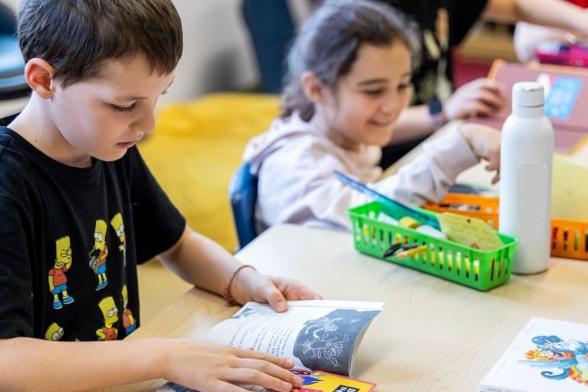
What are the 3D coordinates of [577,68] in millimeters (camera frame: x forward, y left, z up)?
(2436, -638, 287)

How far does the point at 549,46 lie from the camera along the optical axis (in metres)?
2.51

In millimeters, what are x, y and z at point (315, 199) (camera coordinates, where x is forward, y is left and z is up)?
(1684, -34, -6)

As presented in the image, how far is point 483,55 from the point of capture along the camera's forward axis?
207 inches

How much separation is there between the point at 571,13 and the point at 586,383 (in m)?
1.66

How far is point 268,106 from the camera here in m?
3.86

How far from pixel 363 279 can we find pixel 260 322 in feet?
0.72

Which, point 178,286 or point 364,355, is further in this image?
point 178,286

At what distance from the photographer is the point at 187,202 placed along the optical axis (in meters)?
3.30

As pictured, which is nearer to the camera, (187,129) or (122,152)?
(122,152)

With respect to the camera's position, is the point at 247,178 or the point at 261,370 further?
the point at 247,178

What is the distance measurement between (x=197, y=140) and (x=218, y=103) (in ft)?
0.85

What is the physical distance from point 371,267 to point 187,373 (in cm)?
42

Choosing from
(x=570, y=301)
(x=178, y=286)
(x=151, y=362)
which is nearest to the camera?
(x=151, y=362)

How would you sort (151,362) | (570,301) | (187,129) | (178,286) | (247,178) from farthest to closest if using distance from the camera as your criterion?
(187,129) > (178,286) > (247,178) > (570,301) > (151,362)

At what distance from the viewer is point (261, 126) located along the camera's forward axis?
149 inches

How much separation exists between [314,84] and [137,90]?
0.83m

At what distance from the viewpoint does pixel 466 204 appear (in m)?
1.63

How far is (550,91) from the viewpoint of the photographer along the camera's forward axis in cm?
218

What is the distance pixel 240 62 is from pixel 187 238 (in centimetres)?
298

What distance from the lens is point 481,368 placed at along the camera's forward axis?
119 cm

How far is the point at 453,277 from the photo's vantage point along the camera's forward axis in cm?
142

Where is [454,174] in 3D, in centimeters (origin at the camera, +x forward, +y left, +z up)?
(160, -24, 3)
